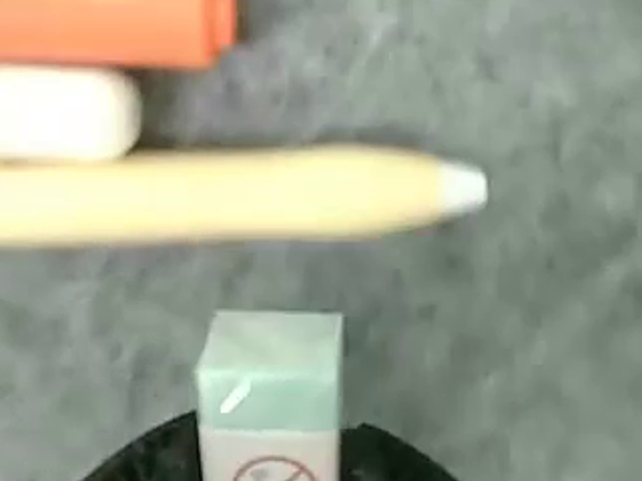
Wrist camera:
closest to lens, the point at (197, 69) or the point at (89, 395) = The point at (197, 69).
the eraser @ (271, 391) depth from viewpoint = 4.3 inches.
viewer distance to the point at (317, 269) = 4.9 inches.
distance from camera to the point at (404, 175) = 4.4 inches.
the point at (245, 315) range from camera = 4.9 inches.
